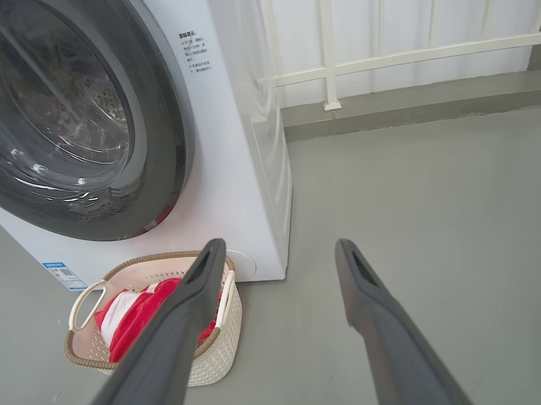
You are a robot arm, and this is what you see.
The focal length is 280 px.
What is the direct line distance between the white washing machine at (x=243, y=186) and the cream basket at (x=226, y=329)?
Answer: about 23.2 centimeters
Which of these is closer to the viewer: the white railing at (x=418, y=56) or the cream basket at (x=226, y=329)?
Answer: the cream basket
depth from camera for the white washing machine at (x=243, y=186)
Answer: about 45.9 centimeters
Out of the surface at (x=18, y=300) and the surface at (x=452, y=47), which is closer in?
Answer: the surface at (x=18, y=300)
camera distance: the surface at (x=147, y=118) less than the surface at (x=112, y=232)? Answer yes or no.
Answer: yes
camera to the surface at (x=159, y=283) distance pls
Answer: about 54.5 centimeters
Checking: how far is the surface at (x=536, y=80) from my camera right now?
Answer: about 99.0 centimeters
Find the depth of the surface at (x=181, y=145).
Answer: about 37.8 centimeters
